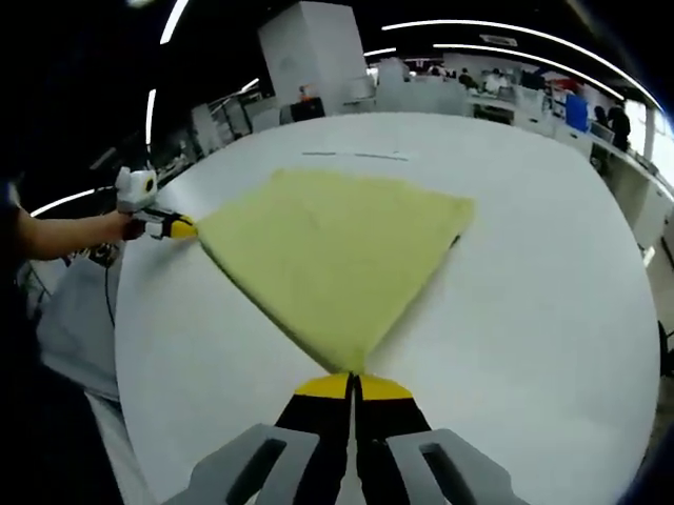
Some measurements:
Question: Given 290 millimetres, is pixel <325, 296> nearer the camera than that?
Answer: yes

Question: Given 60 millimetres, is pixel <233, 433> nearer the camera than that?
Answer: no

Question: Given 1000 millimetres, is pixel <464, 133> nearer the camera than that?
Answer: yes

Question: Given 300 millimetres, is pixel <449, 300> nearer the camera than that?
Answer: yes

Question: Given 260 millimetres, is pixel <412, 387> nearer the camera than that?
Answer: yes

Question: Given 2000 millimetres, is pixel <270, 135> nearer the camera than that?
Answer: yes

